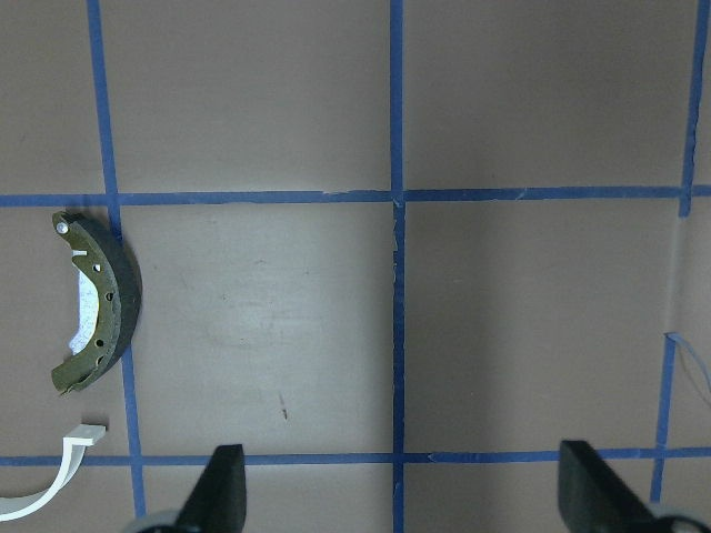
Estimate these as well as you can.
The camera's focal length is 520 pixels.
Q: Can you tell how far the surface at (x=286, y=392) is from the camera (centimeters)?
A: about 46.4cm
Q: At what distance from the camera does the surface at (x=562, y=327) appear (centimeters)?
A: about 45.3cm
Q: How far does the surface at (x=30, y=496) sit from the surface at (x=490, y=483) (centimeters)?
A: about 42.9cm
Q: What depth would a depth sensor at the camera report for the surface at (x=532, y=217) (centimeters)?
A: about 43.6cm
Q: What is the direct line distance between the surface at (x=286, y=392) and the surface at (x=532, y=217) (centimeters)?
A: about 26.5cm
